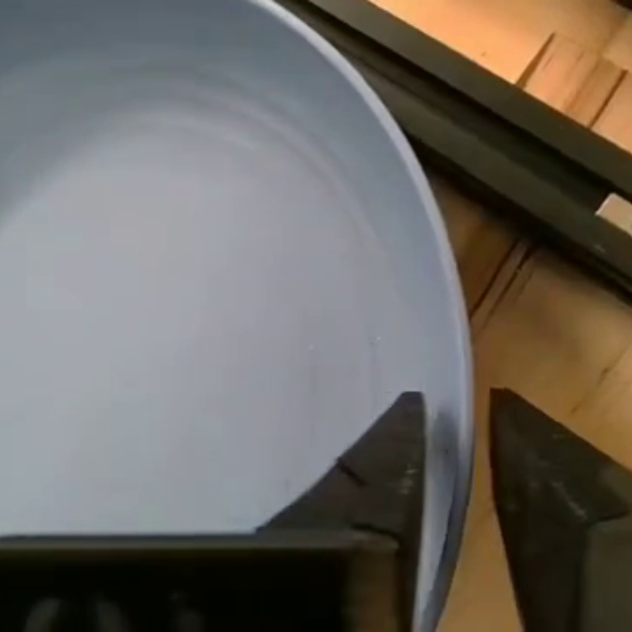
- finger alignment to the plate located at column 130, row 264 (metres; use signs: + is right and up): (-0.084, 0.015)
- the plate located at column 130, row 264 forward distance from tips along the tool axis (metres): 0.054
